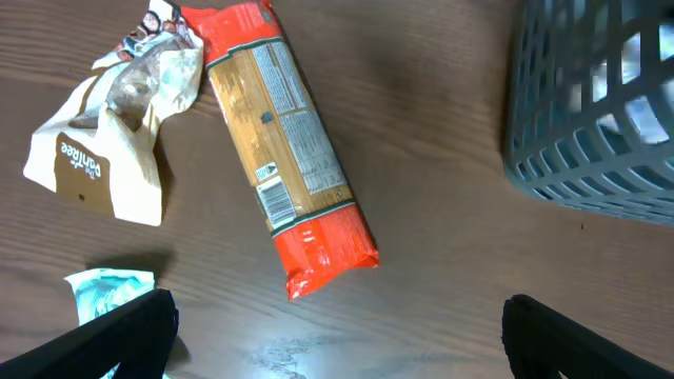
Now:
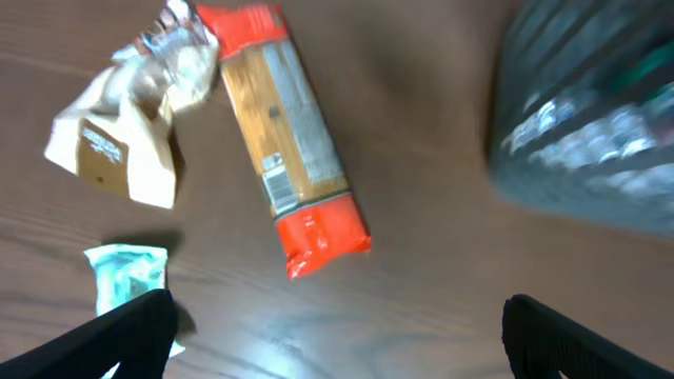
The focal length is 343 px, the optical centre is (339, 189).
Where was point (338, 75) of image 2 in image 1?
[336, 74]
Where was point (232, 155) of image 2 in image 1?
[224, 165]
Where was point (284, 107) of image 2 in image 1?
[278, 113]
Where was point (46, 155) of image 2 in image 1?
[25, 173]
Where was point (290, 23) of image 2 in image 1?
[281, 21]
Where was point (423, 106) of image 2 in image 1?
[430, 104]
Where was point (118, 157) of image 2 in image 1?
[99, 173]
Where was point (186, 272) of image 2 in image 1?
[178, 294]
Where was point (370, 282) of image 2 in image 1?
[378, 299]
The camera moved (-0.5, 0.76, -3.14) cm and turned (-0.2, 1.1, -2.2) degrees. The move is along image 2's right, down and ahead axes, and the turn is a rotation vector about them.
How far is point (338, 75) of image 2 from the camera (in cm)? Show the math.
In image 1: (336, 74)
Lens distortion: small
Without the rotation = (336, 74) rotated by (0.2, -1.1, 2.2) degrees = (334, 72)
Shift in x = 334 − 338 = -4 px, too small to triangulate
Depth by eye ≈ 39.9 cm
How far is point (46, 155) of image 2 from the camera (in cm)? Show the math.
In image 1: (25, 173)
Lens distortion: small
Without the rotation = (25, 173) rotated by (0.2, -1.1, 2.2) degrees = (13, 159)
Shift in x = 13 − 46 = -33 px
Pixels from centre = 13 − 339 = -326 px
Depth = (focal length × move right − pixels from centre × move ahead) / shift = (343 × (-0.5) − (-326) × (-3.14)) / (-33) = (-171.5 − 1023.64) / (-33) = -1195.14 / (-33) = 36.2 cm
